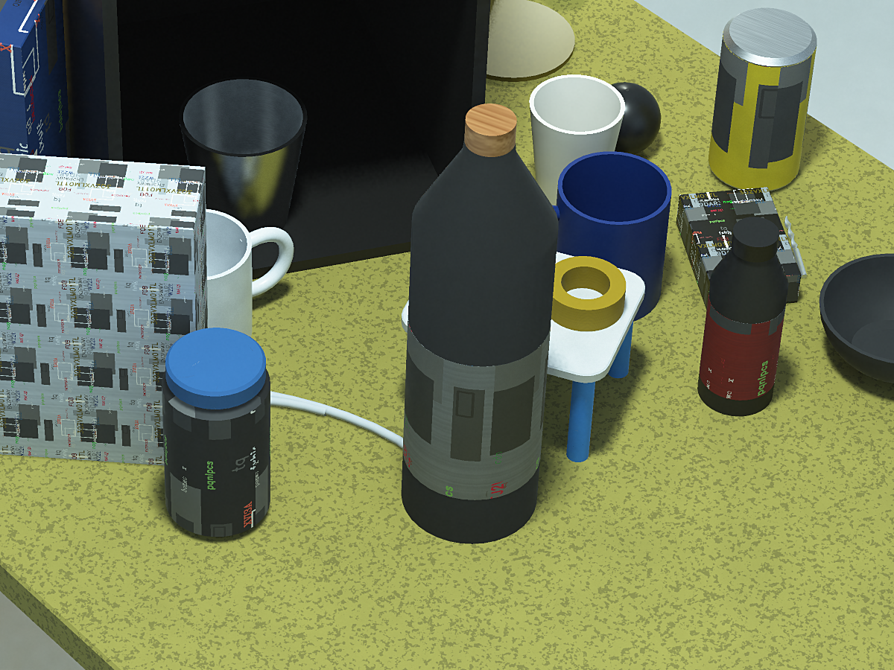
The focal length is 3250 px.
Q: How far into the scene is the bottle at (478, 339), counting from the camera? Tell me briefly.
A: Around 1.95 m.
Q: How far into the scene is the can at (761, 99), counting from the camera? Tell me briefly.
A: Around 2.28 m.
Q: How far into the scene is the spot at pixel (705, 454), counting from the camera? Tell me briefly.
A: Around 2.14 m.
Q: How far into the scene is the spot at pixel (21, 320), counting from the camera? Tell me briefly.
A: Around 2.03 m.
